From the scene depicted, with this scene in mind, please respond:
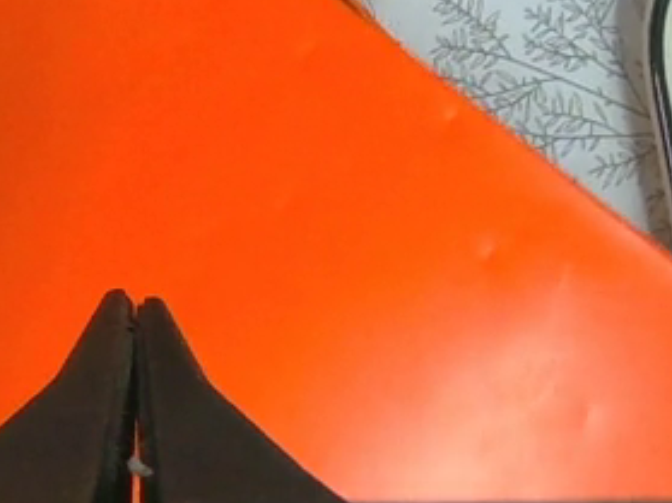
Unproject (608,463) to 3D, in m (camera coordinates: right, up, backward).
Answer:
(0.057, -0.045, -0.240)

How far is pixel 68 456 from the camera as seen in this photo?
8.7 centimetres

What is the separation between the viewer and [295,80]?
0.709 feet

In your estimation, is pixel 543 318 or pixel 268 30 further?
pixel 543 318

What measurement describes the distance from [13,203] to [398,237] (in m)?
0.081

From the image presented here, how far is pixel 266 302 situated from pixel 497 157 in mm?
59

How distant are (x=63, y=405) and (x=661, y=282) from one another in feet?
0.561

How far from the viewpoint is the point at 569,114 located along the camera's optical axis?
388 millimetres

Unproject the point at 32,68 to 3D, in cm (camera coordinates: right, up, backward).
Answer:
(-6.1, 3.7, -20.1)

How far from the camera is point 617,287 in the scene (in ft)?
0.782

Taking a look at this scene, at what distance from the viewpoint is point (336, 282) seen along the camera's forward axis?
22.1cm

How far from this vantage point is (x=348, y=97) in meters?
0.219

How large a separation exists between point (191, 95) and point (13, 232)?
0.151 feet

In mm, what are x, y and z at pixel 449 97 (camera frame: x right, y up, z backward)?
(23, 33, -226)

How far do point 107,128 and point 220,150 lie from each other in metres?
0.024

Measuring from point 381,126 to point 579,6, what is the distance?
190 millimetres

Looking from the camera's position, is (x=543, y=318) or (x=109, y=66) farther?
(x=543, y=318)

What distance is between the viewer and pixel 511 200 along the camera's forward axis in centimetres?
23.0

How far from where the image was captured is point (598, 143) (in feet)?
1.301

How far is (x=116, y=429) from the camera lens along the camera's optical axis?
0.095m
